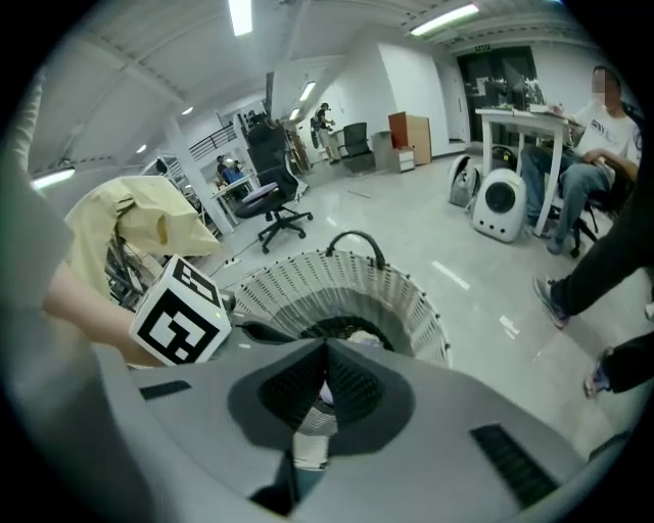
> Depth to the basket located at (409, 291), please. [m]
0.25
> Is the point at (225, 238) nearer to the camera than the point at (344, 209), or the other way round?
point at (344, 209)
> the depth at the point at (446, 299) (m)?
0.57
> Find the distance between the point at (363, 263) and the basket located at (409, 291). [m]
0.10
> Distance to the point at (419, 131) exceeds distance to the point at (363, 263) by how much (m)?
1.66
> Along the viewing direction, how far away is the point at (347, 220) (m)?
1.40
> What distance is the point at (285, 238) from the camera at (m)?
1.53
